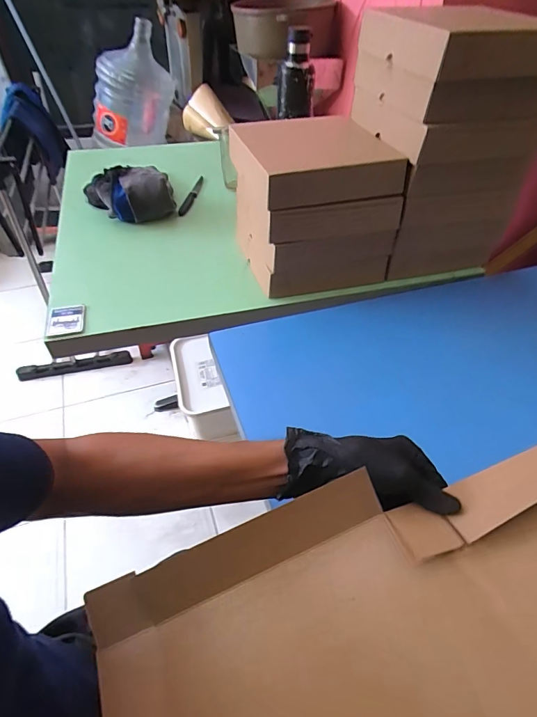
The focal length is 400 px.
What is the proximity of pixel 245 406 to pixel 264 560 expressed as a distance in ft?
1.19

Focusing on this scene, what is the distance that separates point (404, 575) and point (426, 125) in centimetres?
57.0

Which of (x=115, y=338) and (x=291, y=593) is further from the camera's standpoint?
(x=115, y=338)

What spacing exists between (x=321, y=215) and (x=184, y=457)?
435mm

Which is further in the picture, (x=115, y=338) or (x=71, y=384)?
(x=71, y=384)

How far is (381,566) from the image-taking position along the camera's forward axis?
0.34 meters

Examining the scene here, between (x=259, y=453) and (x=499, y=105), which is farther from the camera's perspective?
(x=499, y=105)

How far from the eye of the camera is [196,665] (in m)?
0.32

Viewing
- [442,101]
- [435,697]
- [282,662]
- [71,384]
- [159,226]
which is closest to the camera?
[435,697]

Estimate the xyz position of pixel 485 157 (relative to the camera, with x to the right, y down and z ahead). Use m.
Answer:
(0.318, -0.294, 0.593)

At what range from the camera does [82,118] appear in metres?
2.35

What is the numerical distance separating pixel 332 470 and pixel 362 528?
0.06 meters

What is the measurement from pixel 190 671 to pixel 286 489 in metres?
0.16

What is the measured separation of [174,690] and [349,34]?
1.40m

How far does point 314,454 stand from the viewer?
0.37m

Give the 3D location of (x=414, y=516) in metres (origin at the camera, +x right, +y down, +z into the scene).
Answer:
(0.130, 0.140, 0.360)

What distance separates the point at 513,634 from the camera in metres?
0.30

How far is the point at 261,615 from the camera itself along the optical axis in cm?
33.7

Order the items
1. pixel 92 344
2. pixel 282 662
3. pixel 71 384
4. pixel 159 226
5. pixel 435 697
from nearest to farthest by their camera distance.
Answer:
pixel 435 697
pixel 282 662
pixel 92 344
pixel 159 226
pixel 71 384

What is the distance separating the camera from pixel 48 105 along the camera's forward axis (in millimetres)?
1953

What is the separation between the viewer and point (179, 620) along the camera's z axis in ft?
1.13

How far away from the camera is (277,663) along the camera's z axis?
0.32 m

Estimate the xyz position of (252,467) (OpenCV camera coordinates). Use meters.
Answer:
(-0.015, 0.100, 0.373)
